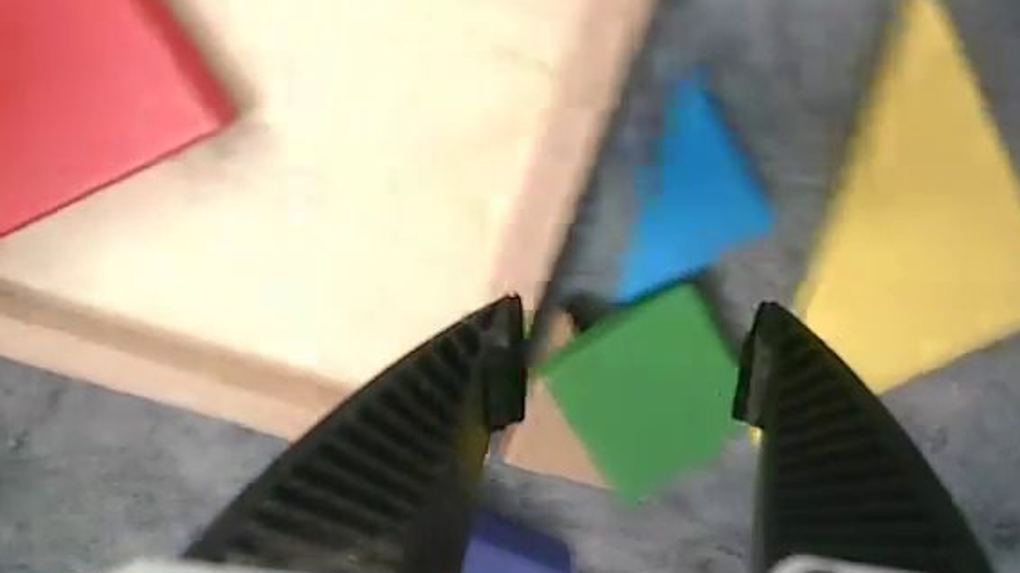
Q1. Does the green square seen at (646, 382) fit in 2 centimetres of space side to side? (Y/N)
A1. N

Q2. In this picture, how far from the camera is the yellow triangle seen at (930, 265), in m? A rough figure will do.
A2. roughly 0.16 metres

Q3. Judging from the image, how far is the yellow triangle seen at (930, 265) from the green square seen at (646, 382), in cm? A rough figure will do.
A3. roughly 6 centimetres

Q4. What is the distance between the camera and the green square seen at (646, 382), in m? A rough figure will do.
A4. roughly 0.17 metres

